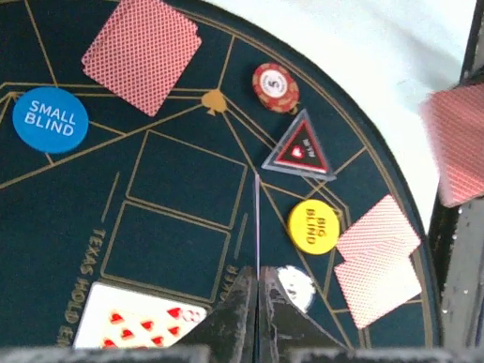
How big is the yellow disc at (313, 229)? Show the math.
True size ≈ 5.1 cm
Opposite edges: (313, 199), (313, 254)
Size in the image = 254 - 199 = 55 px
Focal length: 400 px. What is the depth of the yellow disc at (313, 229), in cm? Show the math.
Depth = focal length * true size / size in the image = 400 * 5.1 / 55 = 37.1 cm
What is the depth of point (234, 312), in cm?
9.7
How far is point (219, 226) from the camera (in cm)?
34.2
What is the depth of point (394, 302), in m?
0.399
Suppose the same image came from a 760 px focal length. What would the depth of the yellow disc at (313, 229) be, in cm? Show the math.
Depth = focal length * true size / size in the image = 760 * 5.1 / 55 = 70.5 cm
